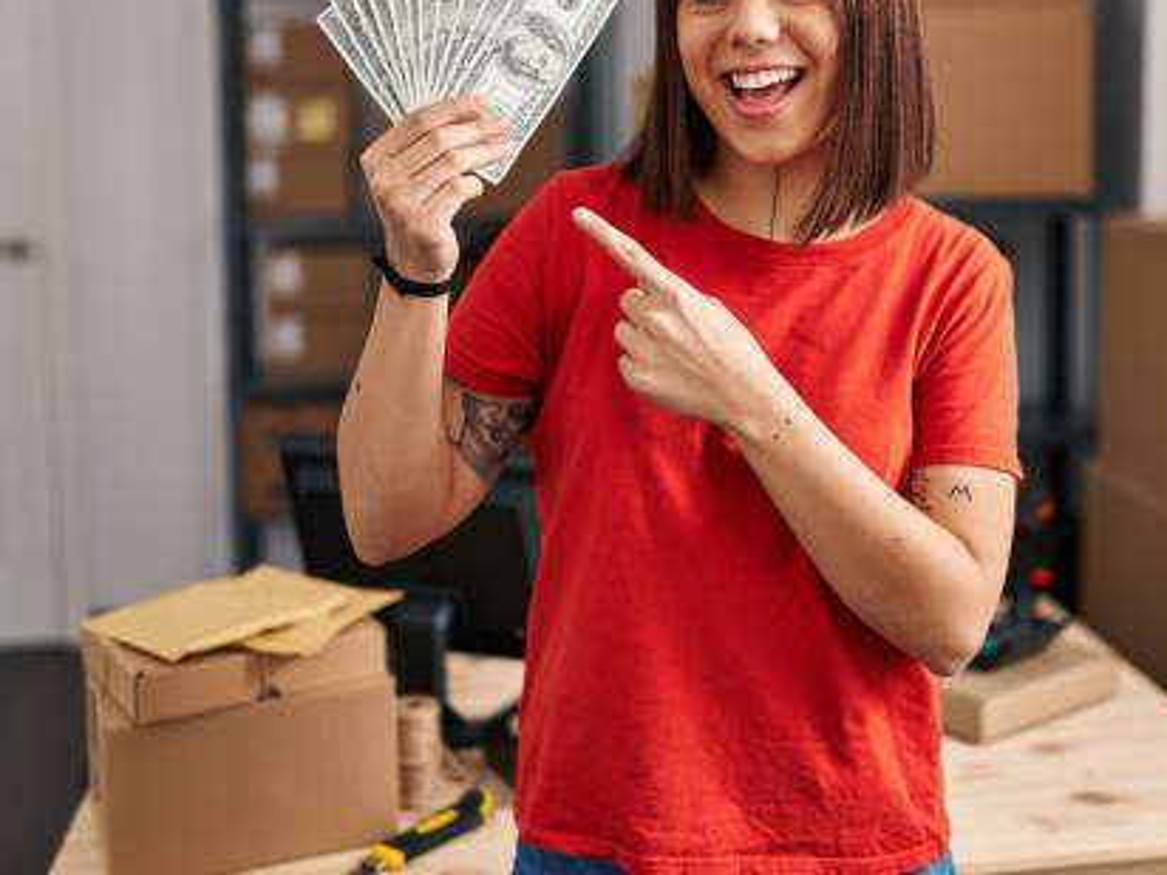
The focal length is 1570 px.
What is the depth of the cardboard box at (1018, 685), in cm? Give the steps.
Edge pixels: (943, 729), (1115, 657)
Real span ≈ 20.7 cm
Apparent span = √((1115 - 943)² + (729 - 657)²) = 186 px
Distance = focal length · real span / apparent span = 1570 · 20.7 / 186 = 174.7 cm
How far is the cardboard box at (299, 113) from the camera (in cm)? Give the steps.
Edge pixels: (244, 114), (354, 114)
Real span ≈ 26.1 cm
Apparent span = 354 - 244 = 110 px
Distance = focal length · real span / apparent span = 1570 · 26.1 / 110 = 372.5 cm
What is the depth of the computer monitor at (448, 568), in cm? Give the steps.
Edge pixels: (296, 544), (536, 544)
Real span ≈ 25.1 cm
Apparent span = 536 - 296 = 240 px
Distance = focal length · real span / apparent span = 1570 · 25.1 / 240 = 164.2 cm
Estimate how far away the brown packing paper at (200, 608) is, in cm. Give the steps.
Edge pixels: (86, 628), (346, 588)
Real span ≈ 24.1 cm
Apparent span = √((346 - 86)² + (628 - 588)²) = 263 px
Distance = focal length · real span / apparent span = 1570 · 24.1 / 263 = 143.9 cm
